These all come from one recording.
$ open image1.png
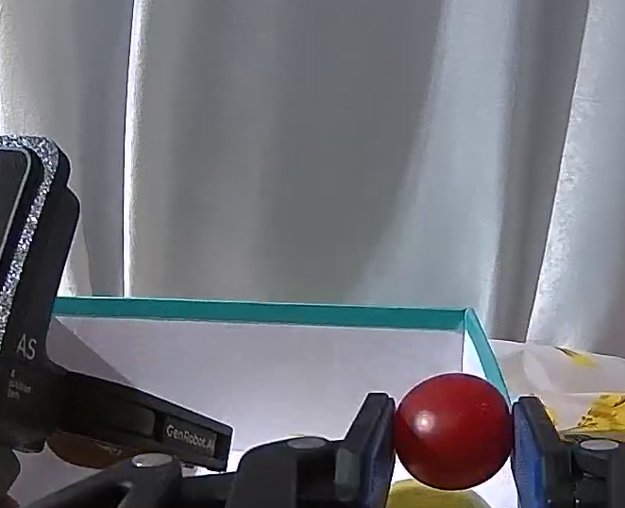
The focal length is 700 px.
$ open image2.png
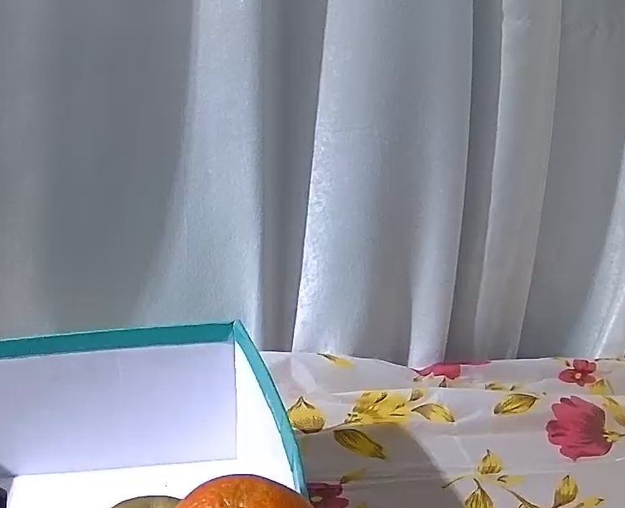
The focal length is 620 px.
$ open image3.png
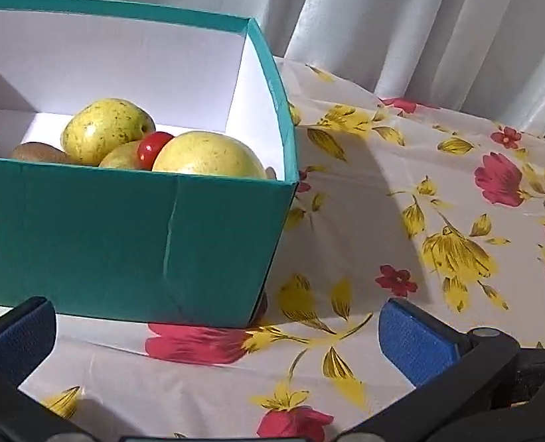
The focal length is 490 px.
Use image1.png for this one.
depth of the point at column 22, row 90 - 0.508 m
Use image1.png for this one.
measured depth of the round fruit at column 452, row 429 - 0.128 m
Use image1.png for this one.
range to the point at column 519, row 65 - 0.489 m
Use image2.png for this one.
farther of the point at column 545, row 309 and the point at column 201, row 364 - The point at column 545, row 309
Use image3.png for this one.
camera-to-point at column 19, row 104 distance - 0.377 m
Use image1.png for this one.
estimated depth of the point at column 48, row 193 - 0.177 m
